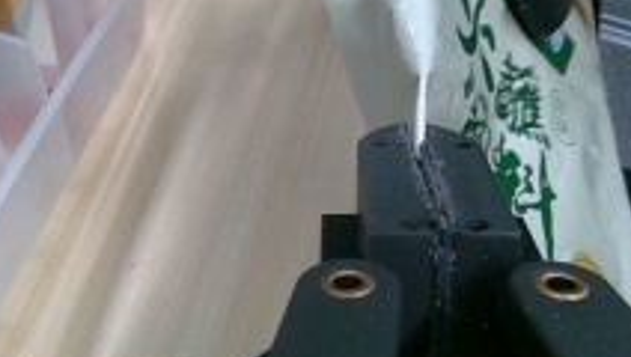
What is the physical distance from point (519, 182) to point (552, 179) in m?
0.019

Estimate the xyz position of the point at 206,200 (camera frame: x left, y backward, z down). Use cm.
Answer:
(3.7, -22.7, 0.7)

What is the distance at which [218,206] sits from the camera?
226 mm

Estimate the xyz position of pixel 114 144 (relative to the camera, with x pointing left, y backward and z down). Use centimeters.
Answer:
(7.1, -23.6, -1.3)

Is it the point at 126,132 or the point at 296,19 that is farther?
the point at 296,19

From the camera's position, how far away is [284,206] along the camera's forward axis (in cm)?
22.9

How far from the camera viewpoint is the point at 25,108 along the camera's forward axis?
0.612 ft

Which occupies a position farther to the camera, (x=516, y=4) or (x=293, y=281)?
(x=293, y=281)

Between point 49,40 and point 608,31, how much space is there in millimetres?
1475

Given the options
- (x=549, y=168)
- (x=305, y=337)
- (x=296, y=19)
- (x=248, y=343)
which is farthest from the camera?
(x=296, y=19)

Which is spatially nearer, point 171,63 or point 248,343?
point 248,343

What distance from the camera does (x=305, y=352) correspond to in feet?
0.204

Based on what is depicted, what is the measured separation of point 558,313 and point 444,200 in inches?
0.93

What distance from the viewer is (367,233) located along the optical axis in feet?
0.261

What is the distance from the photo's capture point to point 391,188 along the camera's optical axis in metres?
0.089

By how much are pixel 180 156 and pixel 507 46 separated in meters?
0.126

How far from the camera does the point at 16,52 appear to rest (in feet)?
0.564

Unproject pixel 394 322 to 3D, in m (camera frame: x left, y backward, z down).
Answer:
(-0.008, -0.065, 0.014)

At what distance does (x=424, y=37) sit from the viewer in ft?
0.377

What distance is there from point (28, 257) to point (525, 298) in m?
0.177

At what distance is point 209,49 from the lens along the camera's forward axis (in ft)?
0.888

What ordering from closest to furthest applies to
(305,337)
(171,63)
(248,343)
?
(305,337), (248,343), (171,63)

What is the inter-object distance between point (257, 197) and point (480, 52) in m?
0.107
